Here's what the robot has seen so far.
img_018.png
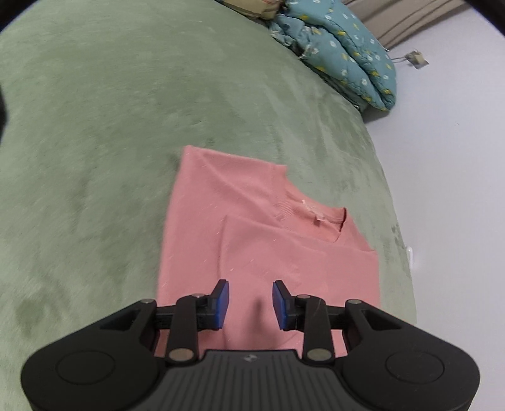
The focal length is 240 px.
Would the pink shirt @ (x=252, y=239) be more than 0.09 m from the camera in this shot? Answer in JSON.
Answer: {"estimate": true}
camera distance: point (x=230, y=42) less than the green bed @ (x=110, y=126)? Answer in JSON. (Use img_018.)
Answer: {"estimate": false}
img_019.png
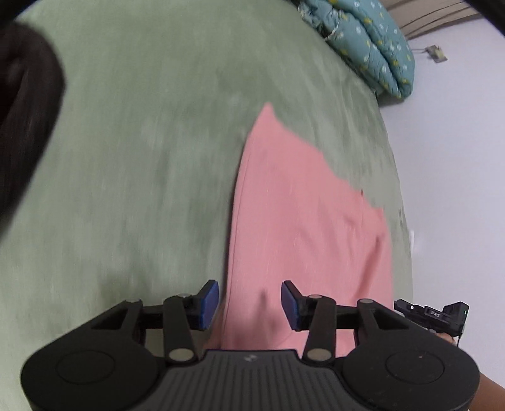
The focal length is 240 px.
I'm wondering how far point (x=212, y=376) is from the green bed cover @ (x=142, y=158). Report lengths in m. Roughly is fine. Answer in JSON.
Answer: {"estimate_m": 0.16}
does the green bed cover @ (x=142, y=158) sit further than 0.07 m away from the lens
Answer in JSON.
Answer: {"estimate": true}
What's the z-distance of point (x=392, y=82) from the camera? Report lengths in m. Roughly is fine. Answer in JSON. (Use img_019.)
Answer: {"estimate_m": 0.78}
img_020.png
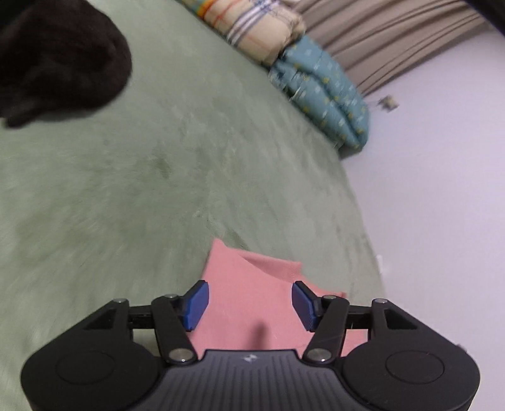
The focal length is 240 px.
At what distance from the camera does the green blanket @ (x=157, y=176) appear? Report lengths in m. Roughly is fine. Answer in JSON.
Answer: {"estimate_m": 0.28}
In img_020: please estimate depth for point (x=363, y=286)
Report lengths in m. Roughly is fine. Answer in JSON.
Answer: {"estimate_m": 0.67}
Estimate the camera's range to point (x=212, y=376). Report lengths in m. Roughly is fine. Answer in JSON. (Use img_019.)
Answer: {"estimate_m": 0.05}
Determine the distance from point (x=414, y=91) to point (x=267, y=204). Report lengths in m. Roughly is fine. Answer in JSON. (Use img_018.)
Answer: {"estimate_m": 1.19}
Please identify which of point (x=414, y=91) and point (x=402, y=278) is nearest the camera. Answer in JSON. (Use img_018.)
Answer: {"estimate": "point (x=402, y=278)"}
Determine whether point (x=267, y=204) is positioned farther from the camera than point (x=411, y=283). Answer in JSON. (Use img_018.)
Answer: {"estimate": false}
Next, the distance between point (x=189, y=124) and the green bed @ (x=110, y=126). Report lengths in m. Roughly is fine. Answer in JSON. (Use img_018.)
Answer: {"estimate_m": 0.09}
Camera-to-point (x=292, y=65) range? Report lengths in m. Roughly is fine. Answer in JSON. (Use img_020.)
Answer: {"estimate_m": 0.93}
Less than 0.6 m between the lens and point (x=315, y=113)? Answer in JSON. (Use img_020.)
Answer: {"estimate": false}
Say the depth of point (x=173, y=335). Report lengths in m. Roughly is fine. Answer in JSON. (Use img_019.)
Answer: {"estimate_m": 0.07}
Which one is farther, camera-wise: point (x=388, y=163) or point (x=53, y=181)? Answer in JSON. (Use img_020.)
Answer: {"estimate": "point (x=388, y=163)"}
